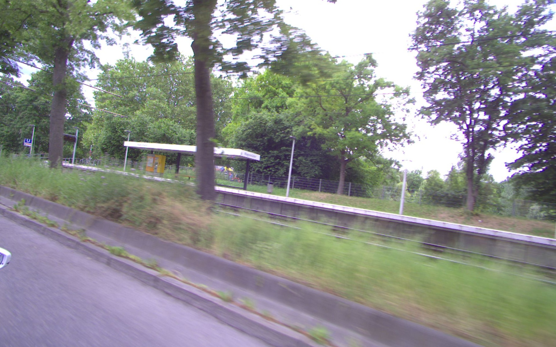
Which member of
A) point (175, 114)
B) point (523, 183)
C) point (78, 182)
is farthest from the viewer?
point (175, 114)

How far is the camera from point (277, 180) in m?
26.1

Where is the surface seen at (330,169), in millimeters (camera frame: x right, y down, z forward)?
(5159, -1153, 28826)

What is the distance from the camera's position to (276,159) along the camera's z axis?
26108 millimetres

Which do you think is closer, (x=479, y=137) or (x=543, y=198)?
(x=479, y=137)

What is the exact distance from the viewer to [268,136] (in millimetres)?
25437

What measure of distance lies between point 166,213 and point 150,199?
72 centimetres

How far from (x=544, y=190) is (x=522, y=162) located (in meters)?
2.56

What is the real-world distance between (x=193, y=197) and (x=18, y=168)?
576 centimetres

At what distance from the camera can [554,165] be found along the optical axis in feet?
55.5

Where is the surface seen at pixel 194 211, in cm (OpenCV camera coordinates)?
(-156, 53, 525)

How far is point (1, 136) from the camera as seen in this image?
47115 millimetres

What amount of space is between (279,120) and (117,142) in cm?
2237

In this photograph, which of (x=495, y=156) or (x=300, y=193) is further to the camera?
(x=300, y=193)

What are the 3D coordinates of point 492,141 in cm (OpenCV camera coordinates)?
(1174, -211, 1577)

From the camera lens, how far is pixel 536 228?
15.3 metres

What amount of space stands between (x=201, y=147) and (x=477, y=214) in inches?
684

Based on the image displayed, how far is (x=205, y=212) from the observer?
6159 mm

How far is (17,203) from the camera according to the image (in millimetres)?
6823

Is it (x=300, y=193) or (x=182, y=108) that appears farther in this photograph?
(x=182, y=108)

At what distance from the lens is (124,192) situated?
532 cm

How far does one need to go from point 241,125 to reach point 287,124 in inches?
192

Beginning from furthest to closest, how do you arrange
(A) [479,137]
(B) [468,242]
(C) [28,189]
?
(A) [479,137] → (B) [468,242] → (C) [28,189]
